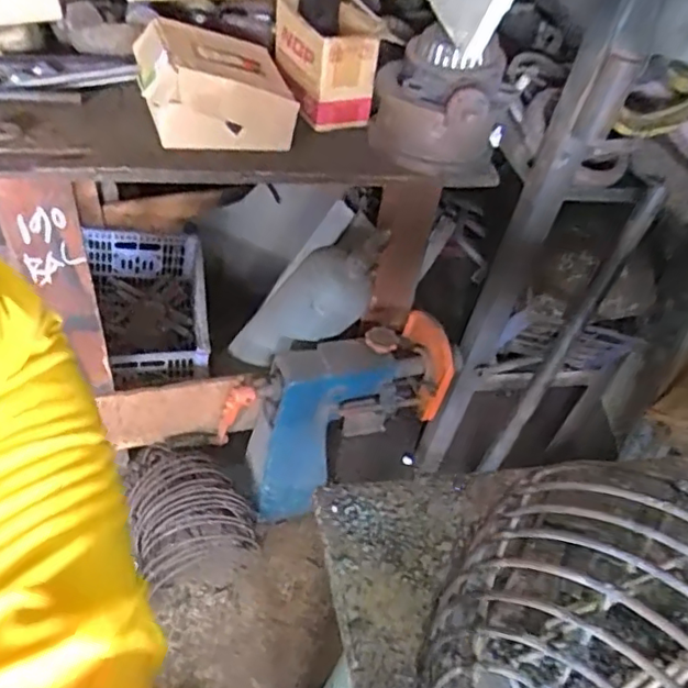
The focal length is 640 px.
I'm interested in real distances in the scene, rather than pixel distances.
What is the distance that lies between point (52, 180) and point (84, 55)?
0.372 meters

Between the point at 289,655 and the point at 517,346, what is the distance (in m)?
0.827

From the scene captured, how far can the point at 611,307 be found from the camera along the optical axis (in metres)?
1.418

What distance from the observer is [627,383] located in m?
1.542

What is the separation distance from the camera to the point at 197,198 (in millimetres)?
1899

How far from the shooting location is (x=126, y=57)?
1.293m

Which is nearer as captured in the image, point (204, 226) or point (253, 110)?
point (253, 110)

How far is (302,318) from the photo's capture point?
133.9 centimetres

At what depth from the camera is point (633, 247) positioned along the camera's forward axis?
127.1 centimetres

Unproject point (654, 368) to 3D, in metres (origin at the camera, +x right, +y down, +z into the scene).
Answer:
(0.706, 0.071, 1.509)

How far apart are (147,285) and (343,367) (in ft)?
2.385

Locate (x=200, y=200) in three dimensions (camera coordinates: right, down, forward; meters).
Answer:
(-0.412, -0.388, 1.892)

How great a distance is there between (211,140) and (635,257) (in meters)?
0.825

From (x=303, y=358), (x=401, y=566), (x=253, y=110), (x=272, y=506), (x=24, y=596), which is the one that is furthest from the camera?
(x=272, y=506)

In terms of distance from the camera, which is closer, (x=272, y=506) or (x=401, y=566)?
(x=401, y=566)

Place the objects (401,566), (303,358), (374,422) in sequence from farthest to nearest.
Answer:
(374,422) > (303,358) > (401,566)

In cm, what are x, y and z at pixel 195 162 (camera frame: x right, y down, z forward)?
(-23.9, -27.7, 106.8)

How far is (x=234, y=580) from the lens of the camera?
133.3cm

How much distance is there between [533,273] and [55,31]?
1.084 m

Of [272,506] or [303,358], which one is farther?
[272,506]

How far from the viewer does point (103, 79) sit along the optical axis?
1232 millimetres

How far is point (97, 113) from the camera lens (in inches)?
45.51

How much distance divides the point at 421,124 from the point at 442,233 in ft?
1.416
